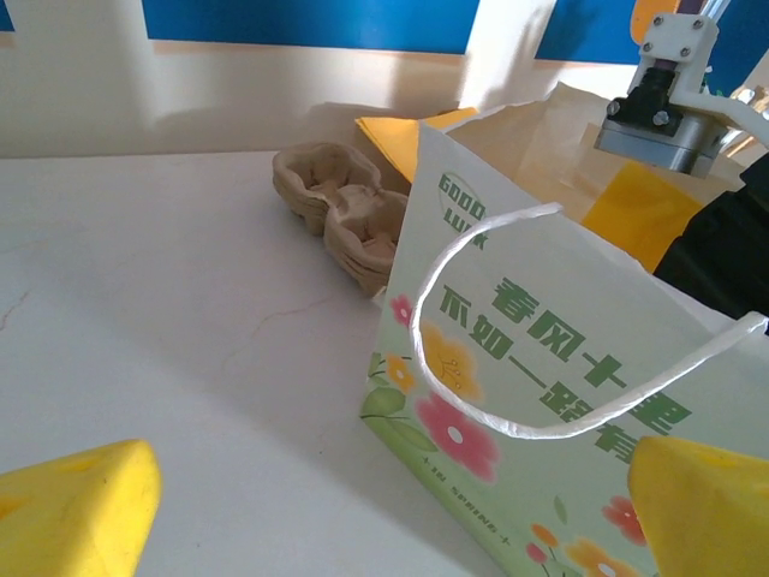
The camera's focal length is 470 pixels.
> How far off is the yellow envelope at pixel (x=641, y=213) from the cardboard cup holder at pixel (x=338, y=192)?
30 cm.
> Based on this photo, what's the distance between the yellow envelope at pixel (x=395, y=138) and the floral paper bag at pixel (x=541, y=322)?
46 cm.
